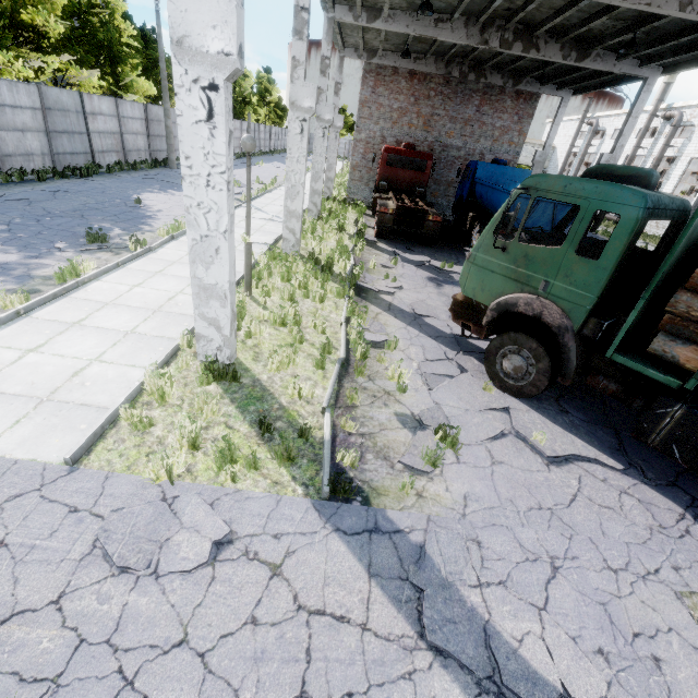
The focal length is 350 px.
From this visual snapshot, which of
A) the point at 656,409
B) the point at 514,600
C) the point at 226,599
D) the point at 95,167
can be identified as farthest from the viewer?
the point at 95,167

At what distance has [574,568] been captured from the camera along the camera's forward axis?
12.8ft

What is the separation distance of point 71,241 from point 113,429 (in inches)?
331

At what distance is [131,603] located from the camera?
3025 mm

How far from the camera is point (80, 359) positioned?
570 cm

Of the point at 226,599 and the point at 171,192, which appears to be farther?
the point at 171,192

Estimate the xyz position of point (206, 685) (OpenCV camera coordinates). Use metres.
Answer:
(-1.08, 2.56, 2.66)

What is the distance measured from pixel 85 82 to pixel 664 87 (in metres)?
50.3

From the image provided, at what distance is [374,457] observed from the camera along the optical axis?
15.9ft

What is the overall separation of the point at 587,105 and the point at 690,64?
144ft

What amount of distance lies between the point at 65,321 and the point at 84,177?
1638 cm

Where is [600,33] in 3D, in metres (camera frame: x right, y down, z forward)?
(9.05, -11.37, 12.57)

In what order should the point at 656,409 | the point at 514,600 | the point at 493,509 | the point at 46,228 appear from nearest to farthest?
1. the point at 514,600
2. the point at 493,509
3. the point at 656,409
4. the point at 46,228

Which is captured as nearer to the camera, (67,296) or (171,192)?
(67,296)

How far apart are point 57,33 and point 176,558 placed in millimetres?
25028

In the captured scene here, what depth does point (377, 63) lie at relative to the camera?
20219mm

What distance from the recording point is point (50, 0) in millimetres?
19000

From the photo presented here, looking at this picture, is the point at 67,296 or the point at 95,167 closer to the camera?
the point at 67,296

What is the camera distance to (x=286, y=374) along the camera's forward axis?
618cm

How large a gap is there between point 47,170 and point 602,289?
76.2 feet

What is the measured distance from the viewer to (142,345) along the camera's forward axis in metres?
6.29

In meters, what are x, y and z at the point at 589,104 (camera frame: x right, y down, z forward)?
(31.42, -31.99, 45.59)

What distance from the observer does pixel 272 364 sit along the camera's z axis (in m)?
6.06
